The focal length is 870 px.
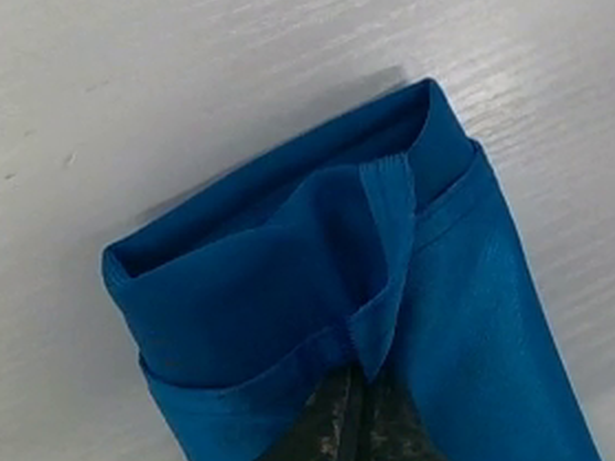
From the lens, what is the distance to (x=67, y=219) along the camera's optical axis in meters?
0.161

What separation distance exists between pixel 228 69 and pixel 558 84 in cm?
7.0

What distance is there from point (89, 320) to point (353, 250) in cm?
5.2

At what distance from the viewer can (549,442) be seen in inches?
7.43

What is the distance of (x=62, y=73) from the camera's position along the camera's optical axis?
15.4 cm

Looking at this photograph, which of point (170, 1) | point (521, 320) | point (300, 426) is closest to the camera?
point (300, 426)

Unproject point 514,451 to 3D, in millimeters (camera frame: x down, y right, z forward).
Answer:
(49, 46, 185)

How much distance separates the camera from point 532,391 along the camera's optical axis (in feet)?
0.602

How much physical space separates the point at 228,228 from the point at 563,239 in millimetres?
78

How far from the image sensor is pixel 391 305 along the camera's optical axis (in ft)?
0.508

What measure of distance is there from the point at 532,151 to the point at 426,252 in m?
0.037

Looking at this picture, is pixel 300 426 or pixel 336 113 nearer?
pixel 300 426

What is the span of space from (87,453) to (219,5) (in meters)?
0.090

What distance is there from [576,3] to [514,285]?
0.196ft

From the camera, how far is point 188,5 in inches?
6.16

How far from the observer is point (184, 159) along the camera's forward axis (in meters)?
0.164

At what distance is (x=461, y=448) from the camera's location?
0.588 ft

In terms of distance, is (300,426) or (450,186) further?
(450,186)

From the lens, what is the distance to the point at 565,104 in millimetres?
182

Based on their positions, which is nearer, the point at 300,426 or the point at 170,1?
the point at 300,426

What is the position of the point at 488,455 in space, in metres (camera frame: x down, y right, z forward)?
(0.049, 0.040, 0.183)

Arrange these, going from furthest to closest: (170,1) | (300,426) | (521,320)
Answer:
(521,320) > (170,1) > (300,426)

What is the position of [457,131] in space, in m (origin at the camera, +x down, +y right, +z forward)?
(-0.020, 0.030, 0.171)
